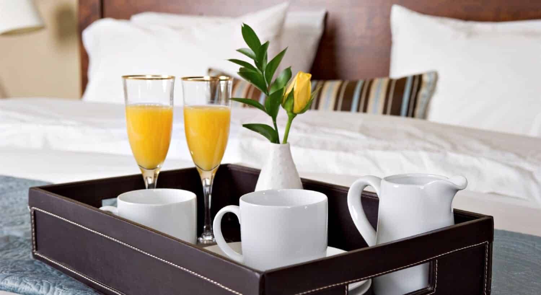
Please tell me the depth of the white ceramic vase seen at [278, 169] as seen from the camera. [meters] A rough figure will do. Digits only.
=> 1.2
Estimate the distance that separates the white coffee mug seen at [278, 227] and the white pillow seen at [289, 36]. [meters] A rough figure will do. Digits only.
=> 1.6
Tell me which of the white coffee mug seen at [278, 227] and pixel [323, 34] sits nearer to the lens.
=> white coffee mug seen at [278, 227]
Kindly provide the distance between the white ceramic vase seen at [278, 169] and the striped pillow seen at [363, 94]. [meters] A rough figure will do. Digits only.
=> 1.1
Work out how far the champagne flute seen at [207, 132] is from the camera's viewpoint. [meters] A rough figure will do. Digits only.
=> 1.2
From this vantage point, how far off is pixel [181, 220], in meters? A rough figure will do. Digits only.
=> 1.1
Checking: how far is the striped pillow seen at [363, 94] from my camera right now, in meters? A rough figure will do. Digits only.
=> 2.2
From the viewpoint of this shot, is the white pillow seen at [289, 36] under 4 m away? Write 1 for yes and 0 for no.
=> 1
